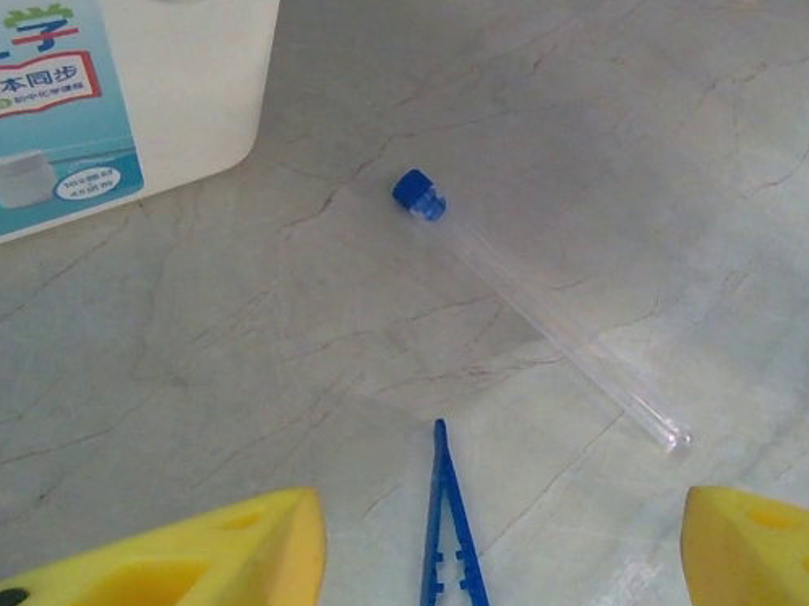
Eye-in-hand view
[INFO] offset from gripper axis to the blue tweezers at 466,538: left 12 mm / down 105 mm
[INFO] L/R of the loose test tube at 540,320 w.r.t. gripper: right
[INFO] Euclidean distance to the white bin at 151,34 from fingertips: 145 mm
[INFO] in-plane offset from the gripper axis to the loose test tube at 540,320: right 18 mm / down 61 mm
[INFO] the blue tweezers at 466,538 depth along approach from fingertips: 91 mm
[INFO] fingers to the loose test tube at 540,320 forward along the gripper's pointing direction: 167 mm
